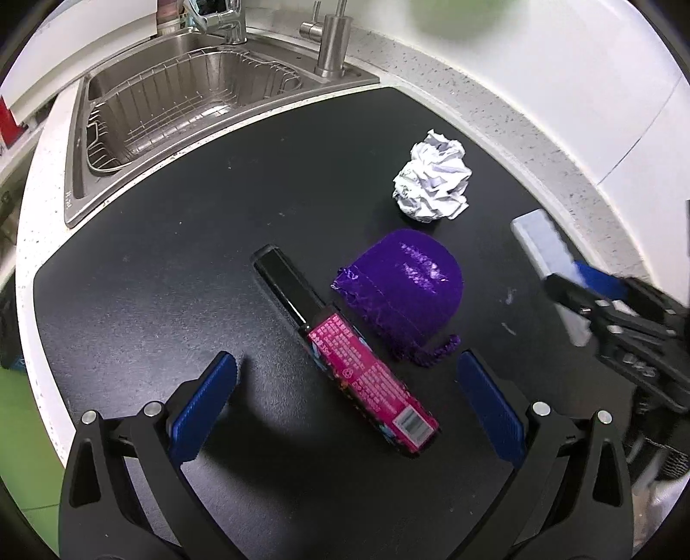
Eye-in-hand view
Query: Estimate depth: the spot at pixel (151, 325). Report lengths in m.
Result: 0.118 m
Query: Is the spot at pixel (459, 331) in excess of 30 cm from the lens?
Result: No
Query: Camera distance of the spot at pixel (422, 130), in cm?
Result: 24.3 cm
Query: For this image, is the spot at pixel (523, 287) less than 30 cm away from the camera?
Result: Yes
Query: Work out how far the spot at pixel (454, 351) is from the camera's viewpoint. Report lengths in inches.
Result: 5.7 in
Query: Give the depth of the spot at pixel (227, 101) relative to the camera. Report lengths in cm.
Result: 39.3 cm
